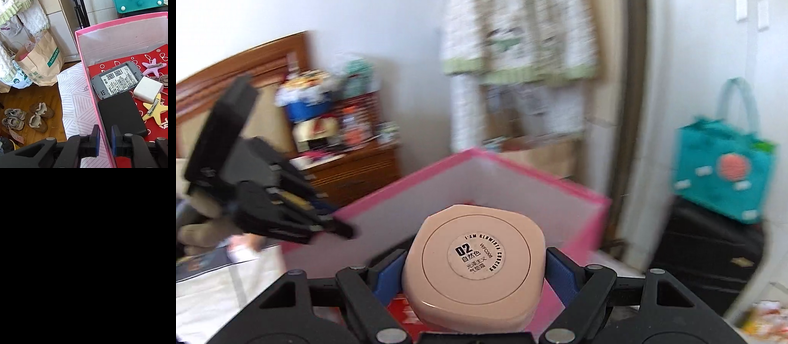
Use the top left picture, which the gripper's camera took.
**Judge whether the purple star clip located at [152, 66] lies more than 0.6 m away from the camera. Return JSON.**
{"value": false}

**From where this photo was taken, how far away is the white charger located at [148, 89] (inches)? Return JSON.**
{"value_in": 9.6}

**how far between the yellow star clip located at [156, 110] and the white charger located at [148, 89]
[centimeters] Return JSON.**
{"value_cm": 4.3}

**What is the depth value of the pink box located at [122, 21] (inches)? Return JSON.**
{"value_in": 10.9}

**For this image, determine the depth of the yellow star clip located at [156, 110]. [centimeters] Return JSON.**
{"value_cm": 21.9}

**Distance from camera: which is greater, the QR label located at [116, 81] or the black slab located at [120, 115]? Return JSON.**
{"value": "QR label"}

